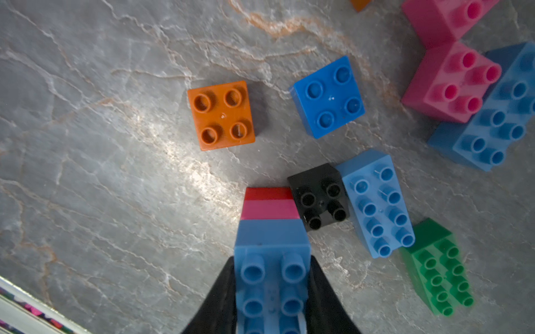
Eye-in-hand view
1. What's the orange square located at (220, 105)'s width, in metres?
I'd put it at 0.031 m.
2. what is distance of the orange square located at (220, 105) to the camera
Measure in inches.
Somewhere near 3.9 in.
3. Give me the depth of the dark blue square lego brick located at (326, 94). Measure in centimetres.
About 10.2 cm.
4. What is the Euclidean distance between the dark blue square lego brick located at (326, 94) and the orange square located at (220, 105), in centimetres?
It's about 5.8 cm.
